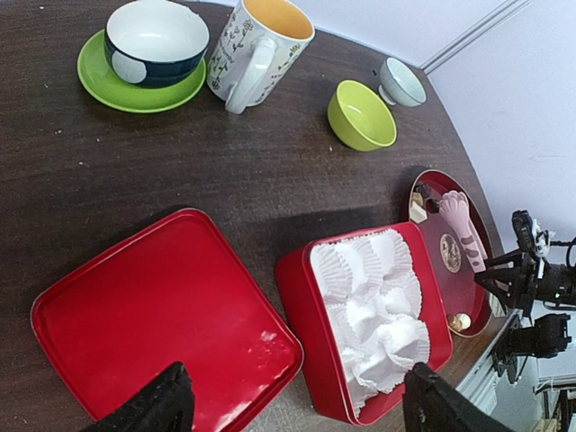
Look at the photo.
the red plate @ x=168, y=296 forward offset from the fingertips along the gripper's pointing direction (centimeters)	12.9
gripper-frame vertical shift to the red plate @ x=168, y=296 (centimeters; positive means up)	-6.8
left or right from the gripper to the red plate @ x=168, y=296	left
